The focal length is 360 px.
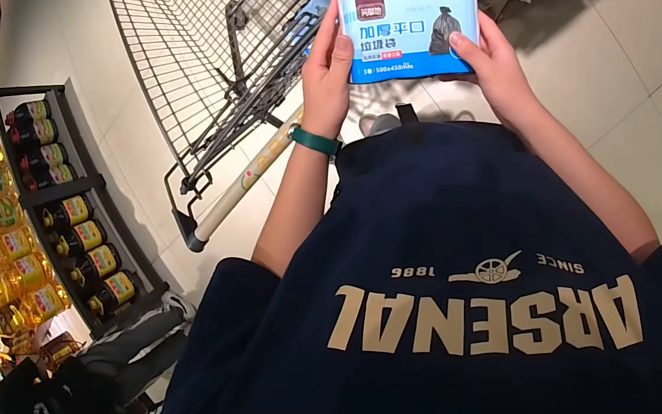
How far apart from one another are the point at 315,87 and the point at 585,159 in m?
0.308

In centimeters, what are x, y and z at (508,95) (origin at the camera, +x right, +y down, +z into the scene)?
(18.8, -11.7, 34.0)

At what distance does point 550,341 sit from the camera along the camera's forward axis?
0.184 m

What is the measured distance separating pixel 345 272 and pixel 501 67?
0.267 m

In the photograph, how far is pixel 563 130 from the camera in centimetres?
32.4

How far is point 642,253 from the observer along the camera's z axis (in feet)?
0.932

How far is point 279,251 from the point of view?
410 mm

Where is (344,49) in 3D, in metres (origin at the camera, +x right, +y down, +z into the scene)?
(0.011, -0.169, 0.366)

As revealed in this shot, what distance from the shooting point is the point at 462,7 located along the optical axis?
0.336m

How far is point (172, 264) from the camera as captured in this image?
1810mm

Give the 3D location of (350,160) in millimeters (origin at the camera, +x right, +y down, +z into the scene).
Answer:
(29, -71, 552)

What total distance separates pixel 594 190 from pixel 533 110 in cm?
10.9

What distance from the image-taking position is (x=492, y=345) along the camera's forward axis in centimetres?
19.4

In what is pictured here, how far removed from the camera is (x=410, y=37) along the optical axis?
1.169 ft

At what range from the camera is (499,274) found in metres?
0.242

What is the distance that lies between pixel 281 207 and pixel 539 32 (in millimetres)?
1203

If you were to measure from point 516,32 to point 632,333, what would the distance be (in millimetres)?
1244

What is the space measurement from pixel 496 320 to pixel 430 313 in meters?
0.044
